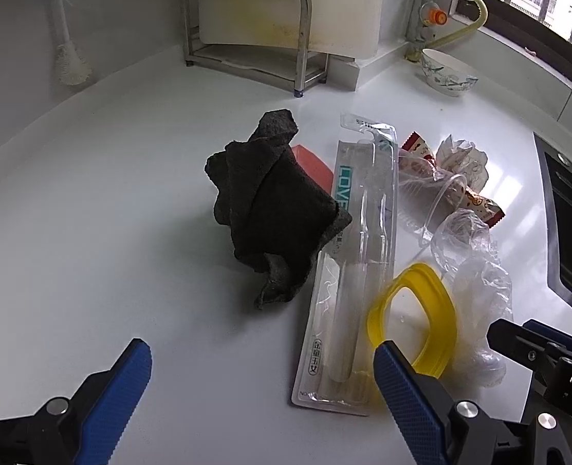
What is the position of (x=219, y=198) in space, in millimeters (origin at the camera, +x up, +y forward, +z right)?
(26, 235, -50)

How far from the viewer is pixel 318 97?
0.41 metres

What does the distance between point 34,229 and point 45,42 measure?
239 mm

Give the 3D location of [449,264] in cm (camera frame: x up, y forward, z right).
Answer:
(-2.3, 23.0, 13.3)

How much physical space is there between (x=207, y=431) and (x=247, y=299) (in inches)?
3.66

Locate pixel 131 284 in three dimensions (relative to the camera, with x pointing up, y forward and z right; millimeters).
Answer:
(-37, 209, -113)

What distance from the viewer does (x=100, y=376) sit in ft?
0.25

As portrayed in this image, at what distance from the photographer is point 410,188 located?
29.0cm

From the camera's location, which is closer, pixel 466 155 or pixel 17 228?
pixel 17 228

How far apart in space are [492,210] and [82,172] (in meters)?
0.41

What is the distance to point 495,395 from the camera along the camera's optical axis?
0.18 meters

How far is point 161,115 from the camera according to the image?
0.35 metres

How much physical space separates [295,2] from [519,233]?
373mm

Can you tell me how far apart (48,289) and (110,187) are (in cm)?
11.7

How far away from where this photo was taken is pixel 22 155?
289 millimetres

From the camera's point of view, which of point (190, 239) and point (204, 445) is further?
point (190, 239)

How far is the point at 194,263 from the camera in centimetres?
22.6

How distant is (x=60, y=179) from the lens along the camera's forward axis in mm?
274

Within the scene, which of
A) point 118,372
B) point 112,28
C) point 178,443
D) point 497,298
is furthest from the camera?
point 112,28

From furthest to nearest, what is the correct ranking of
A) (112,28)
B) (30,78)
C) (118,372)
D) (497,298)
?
(112,28), (30,78), (497,298), (118,372)

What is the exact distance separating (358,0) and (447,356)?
1.185ft

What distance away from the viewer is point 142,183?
0.904 feet

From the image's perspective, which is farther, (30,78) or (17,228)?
(30,78)
